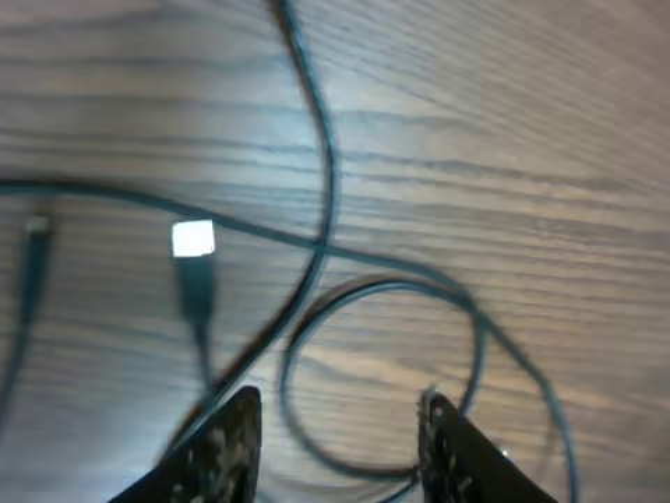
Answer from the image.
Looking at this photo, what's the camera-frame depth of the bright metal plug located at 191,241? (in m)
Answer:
0.184 m
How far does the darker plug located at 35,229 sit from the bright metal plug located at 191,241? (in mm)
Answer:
55 mm
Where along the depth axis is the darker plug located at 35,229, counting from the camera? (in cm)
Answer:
16.7 cm
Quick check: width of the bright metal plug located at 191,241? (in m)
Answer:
0.016 m
